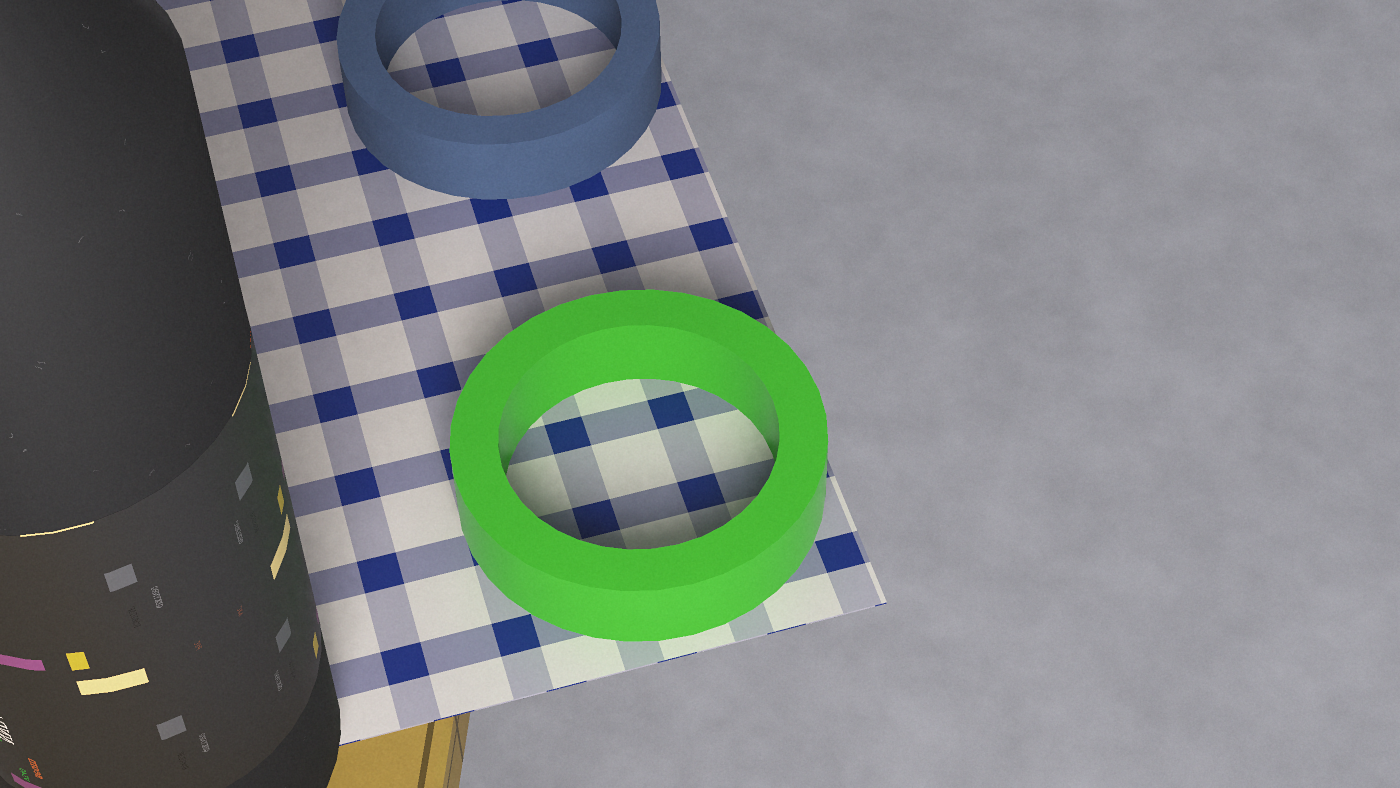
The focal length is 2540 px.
### Say the depth of the surface at (380, 105). (Unit: cm) Just the number.
76.3

### Which is at less depth: the surface at (1063, 552) or the surface at (110, 592)?
surface at (110, 592)

### Pick the nearer of the surface at (1045, 298) and the surface at (226, 671).
surface at (226, 671)

### Let me know how far beyond the surface at (295, 633) the surface at (639, 675) sits along the viewing direction. (Unit: cm) Just the number.
114.3

### Please compute the straight-line distance between the surface at (295, 633) and the surface at (110, 592). (Unit: cm) Just the number.
7.5

